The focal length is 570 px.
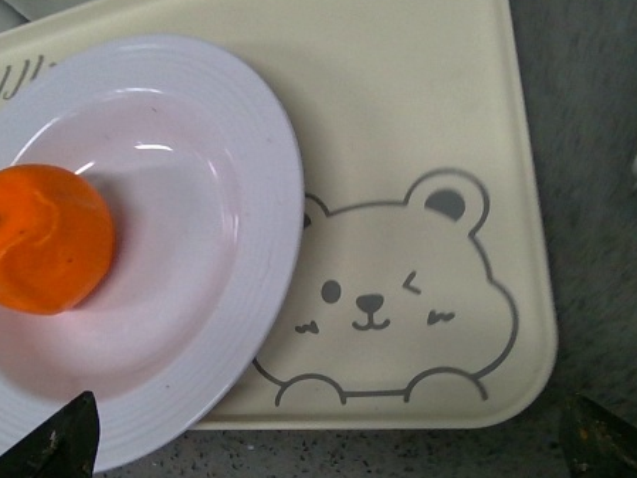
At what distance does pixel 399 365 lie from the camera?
0.23m

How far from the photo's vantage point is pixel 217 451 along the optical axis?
24.6 centimetres

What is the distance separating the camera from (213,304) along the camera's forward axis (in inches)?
9.93

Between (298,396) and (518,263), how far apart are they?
0.11 m

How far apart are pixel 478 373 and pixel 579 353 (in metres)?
0.04

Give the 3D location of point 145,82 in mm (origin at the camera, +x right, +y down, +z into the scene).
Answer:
(-94, -85, 306)

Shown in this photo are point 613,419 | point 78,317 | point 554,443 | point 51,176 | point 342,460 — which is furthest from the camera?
point 78,317

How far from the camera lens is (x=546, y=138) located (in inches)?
9.97

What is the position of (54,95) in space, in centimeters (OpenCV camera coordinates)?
(-15.4, -8.4, 32.3)

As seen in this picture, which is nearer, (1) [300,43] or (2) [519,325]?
(2) [519,325]

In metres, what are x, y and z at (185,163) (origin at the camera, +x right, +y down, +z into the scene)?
(-0.073, -0.041, 0.307)

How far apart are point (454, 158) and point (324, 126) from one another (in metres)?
0.07

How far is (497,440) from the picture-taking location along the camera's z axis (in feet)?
0.70

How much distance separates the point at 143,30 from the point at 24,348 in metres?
0.21

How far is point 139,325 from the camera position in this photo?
10.96 inches

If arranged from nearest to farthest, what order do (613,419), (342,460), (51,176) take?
(613,419), (342,460), (51,176)

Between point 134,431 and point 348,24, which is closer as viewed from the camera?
point 134,431

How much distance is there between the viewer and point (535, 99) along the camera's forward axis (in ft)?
0.86

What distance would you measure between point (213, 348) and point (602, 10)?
22.6cm

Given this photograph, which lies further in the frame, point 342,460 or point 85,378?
point 85,378

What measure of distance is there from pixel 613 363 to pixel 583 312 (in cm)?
2.1

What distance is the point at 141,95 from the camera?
0.31 m

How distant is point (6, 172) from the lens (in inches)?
9.99
